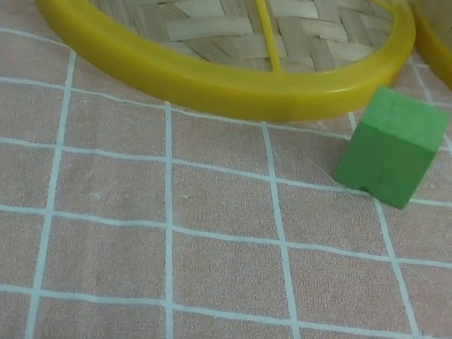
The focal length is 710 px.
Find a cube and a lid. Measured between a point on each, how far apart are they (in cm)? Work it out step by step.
Cube: pixel (391, 149), depth ≈ 30.6 cm
Lid: pixel (226, 75), depth ≈ 34.0 cm
Offset in the image plane ≈ 7.8 cm
Depth offset = 34.0 - 30.6 = 3.4 cm
Total distance = sqrt(offset in the image plane^2 + depth offset^2) = sqrt(7.8^2 + 3.4^2) = 8.5 cm
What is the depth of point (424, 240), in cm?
31.0
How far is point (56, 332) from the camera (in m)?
0.239
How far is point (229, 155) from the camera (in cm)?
32.4
